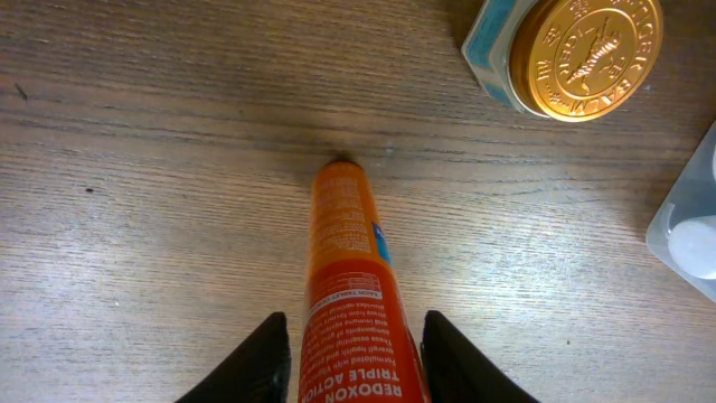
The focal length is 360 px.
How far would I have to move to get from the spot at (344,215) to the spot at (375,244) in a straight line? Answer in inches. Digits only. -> 0.7
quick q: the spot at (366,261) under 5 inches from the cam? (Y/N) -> Y
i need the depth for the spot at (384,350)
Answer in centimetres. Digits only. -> 7.5
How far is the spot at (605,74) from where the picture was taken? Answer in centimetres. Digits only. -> 10.5
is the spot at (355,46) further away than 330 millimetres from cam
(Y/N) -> N
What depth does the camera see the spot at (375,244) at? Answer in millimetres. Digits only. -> 110
